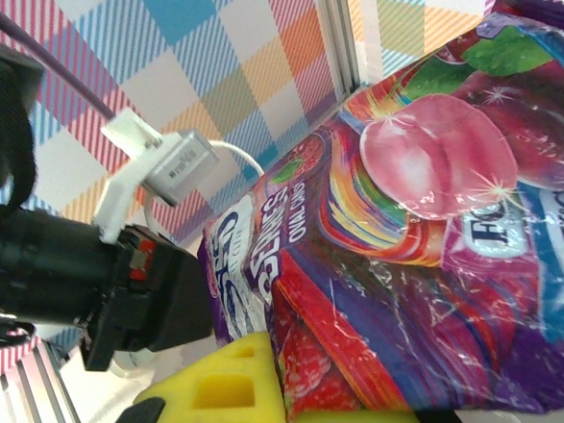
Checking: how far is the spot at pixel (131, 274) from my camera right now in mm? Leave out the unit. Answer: 187
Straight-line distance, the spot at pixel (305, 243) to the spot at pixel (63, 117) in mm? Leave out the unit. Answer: 490
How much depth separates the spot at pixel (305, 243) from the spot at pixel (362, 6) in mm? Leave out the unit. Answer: 547
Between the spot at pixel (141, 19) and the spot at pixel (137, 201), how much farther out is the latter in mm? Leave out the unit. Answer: 120
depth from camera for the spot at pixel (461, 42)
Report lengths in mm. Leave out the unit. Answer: 96
